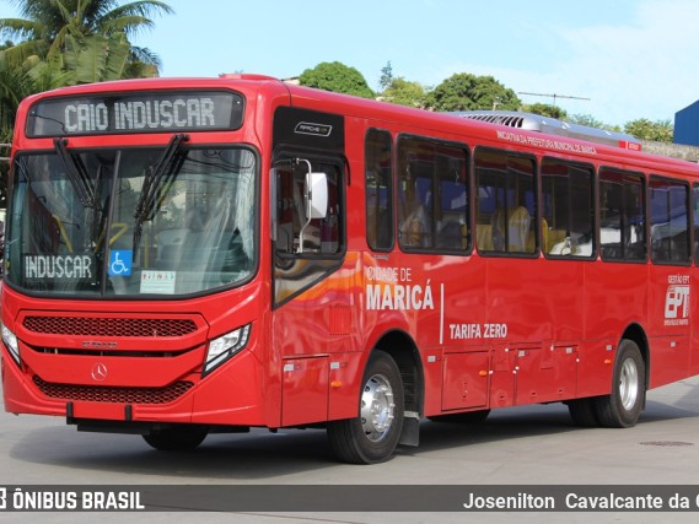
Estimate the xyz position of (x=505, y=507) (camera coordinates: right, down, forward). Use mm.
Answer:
(1155, 1818, 10061)

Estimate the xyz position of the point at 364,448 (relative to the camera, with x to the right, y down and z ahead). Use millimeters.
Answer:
(130, 1652, 12031)

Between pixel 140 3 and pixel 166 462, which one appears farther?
pixel 140 3

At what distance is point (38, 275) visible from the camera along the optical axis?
11347 mm

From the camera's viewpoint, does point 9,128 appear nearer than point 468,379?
No

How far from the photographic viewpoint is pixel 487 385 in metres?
13.9

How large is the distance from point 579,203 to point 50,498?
8.14 metres

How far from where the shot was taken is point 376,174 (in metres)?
12.3

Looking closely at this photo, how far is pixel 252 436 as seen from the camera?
1515 cm

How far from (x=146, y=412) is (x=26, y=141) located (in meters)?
2.71

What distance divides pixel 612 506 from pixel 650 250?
25.7 ft

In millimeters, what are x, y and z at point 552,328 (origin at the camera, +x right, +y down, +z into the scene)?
(2258, 739, 15145)

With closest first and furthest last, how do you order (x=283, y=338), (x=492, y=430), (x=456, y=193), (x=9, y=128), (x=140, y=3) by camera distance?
1. (x=283, y=338)
2. (x=456, y=193)
3. (x=492, y=430)
4. (x=9, y=128)
5. (x=140, y=3)

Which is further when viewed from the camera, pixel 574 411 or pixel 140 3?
pixel 140 3

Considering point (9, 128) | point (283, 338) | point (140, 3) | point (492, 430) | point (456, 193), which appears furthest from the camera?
point (140, 3)

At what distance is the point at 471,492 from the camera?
10632mm

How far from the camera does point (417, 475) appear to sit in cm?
1156

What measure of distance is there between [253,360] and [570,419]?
8.49m

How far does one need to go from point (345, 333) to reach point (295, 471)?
1.29m

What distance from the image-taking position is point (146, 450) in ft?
43.7

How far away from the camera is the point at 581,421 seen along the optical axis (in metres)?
17.0

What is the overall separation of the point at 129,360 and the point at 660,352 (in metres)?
9.15

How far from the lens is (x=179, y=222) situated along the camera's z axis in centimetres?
1079
